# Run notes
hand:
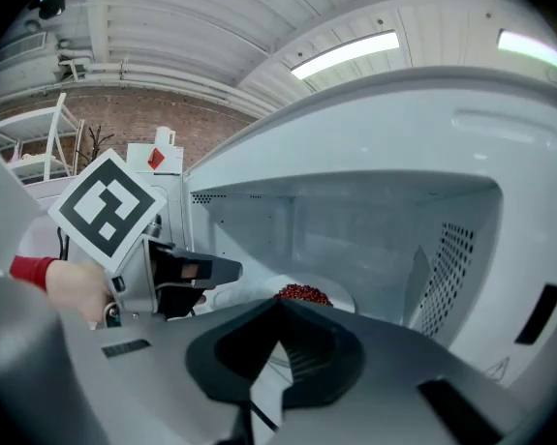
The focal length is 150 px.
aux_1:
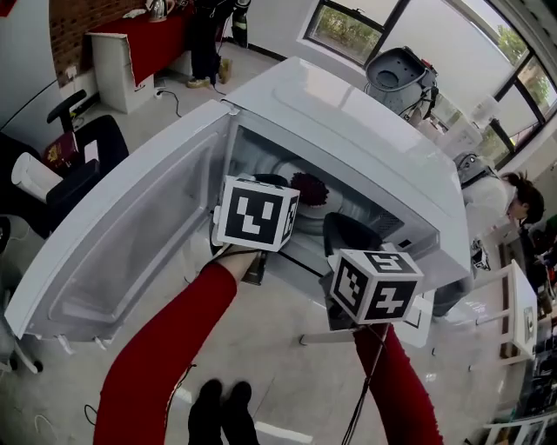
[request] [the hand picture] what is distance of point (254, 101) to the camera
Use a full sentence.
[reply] Point (254, 101) has a depth from the camera of 5.8 ft.
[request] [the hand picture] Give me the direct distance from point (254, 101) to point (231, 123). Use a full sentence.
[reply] The 3D distance between point (254, 101) and point (231, 123) comes to 1.5 ft.
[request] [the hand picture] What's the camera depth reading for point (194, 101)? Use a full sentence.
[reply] The distance between the lens and point (194, 101) is 5.0 ft.
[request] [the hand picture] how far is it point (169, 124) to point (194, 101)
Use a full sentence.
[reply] A string stretched from point (169, 124) to point (194, 101) would measure 1.7 ft.
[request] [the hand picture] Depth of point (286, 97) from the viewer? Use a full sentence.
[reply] From the lens, point (286, 97) is about 6.7 ft away.
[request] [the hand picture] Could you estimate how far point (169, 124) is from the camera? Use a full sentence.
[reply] Point (169, 124) appears at a camera distance of 4.5 ft.
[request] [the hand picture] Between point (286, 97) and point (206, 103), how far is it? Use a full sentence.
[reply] Taking depth into account, point (206, 103) and point (286, 97) are 4.4 ft apart.
